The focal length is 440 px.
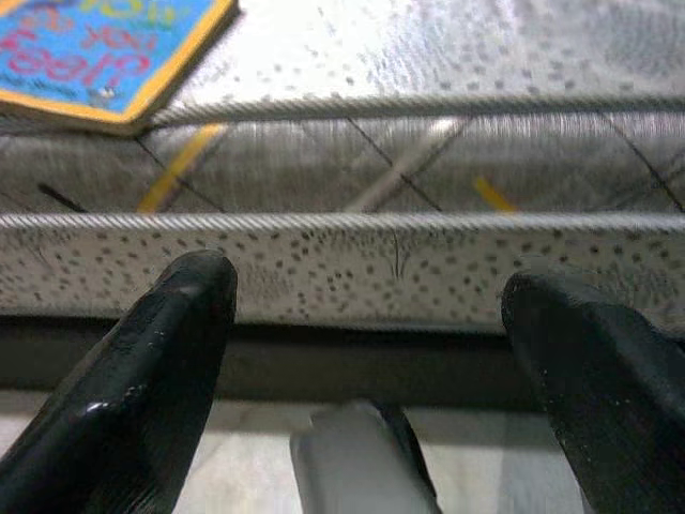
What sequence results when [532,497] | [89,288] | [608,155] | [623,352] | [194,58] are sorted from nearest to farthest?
[623,352] → [608,155] → [194,58] → [89,288] → [532,497]

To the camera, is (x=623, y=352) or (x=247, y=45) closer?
(x=623, y=352)

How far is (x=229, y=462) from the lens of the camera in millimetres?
534

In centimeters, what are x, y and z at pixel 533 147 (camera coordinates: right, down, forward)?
(10.7, -6.1, 24.5)

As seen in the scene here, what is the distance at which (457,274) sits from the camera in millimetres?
312

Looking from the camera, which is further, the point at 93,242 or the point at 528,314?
the point at 93,242

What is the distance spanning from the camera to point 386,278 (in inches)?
12.77

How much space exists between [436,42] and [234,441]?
1.627 feet

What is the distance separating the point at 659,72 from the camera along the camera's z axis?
0.245 m

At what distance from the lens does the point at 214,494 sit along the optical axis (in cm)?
51.6

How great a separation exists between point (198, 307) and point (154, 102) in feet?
0.787

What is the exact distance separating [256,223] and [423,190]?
0.363 feet

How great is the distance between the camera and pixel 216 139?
268 millimetres

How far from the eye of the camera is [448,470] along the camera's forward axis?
1.677 ft

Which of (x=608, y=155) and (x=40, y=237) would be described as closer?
(x=608, y=155)

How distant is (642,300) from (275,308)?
0.283 meters

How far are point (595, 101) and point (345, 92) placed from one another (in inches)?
5.50

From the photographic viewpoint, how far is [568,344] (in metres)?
0.075

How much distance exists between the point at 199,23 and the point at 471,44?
0.637 feet

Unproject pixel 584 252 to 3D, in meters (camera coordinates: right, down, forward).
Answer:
(0.155, -0.002, 0.280)

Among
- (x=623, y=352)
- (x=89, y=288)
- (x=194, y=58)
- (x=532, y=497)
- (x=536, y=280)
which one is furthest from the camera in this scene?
(x=532, y=497)

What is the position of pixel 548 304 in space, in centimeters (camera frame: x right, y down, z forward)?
(3.9, 0.9, 8.3)

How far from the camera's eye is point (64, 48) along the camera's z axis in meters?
0.304
